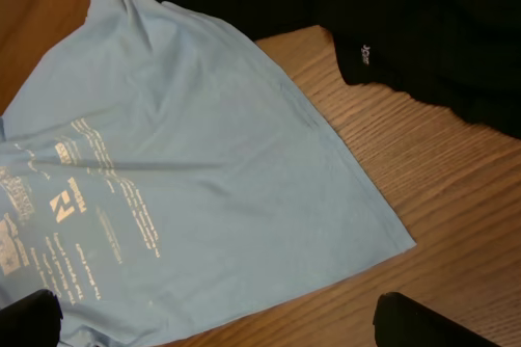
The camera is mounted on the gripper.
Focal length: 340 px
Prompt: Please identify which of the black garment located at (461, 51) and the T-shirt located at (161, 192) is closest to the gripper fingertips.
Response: black garment

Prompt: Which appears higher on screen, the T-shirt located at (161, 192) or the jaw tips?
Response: the T-shirt located at (161, 192)

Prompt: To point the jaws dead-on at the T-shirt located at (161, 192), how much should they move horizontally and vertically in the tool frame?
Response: 7.2 cm to the left; 11.4 cm down

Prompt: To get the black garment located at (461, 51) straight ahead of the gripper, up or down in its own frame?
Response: up

